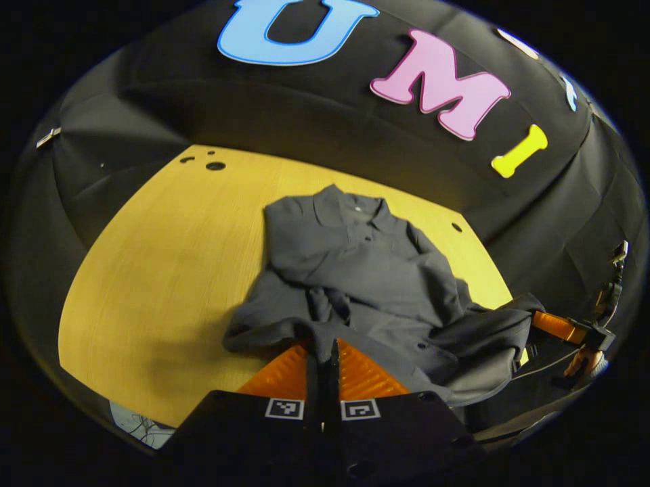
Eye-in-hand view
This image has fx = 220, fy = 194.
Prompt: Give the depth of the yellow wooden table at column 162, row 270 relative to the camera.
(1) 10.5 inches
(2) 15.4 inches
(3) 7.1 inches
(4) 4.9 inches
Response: (1) 10.5 inches

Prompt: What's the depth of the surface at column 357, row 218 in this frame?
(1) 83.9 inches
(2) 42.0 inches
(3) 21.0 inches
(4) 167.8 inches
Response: (3) 21.0 inches

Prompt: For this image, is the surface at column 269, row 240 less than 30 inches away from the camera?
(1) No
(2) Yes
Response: (2) Yes

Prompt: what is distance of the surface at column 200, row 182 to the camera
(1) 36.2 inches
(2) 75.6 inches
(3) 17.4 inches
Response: (3) 17.4 inches

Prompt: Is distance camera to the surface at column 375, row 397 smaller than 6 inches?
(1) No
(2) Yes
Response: (2) Yes

